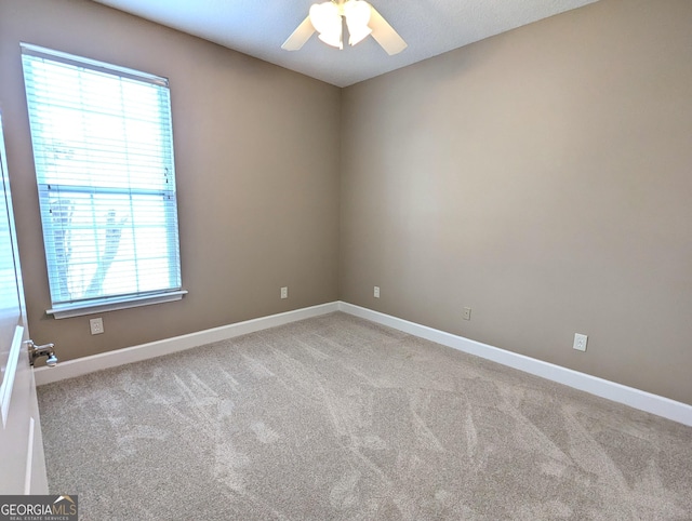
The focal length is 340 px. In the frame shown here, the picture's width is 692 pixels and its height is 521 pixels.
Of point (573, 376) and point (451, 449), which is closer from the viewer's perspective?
point (451, 449)

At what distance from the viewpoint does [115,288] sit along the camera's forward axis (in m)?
2.57

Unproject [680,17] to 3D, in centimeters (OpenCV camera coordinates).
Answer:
(188, -136, 189)

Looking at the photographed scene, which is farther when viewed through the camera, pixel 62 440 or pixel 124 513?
pixel 62 440

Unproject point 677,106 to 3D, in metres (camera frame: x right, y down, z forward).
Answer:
(1.91, -0.89, 1.94)

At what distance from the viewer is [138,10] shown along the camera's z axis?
2357mm

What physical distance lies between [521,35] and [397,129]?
1.22 m

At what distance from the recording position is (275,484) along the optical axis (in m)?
1.54

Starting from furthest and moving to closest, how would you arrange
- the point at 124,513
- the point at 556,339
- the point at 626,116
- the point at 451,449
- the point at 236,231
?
the point at 236,231 > the point at 556,339 > the point at 626,116 > the point at 451,449 > the point at 124,513

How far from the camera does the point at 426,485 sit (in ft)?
5.04

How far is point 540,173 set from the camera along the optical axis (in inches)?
97.7

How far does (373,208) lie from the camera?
3.67 metres

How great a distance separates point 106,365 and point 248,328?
3.85 ft

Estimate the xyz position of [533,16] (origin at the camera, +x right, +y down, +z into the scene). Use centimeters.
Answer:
(130, -169, 234)

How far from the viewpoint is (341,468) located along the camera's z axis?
1632 millimetres

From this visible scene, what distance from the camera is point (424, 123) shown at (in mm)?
3119

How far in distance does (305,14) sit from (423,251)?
2136mm

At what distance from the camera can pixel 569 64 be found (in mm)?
2281

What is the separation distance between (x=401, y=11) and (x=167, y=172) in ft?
6.95

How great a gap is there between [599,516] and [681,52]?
2.44 m

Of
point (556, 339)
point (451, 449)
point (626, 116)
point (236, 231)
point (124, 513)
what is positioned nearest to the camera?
point (124, 513)

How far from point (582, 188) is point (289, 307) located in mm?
2835

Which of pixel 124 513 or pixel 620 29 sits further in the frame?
pixel 620 29
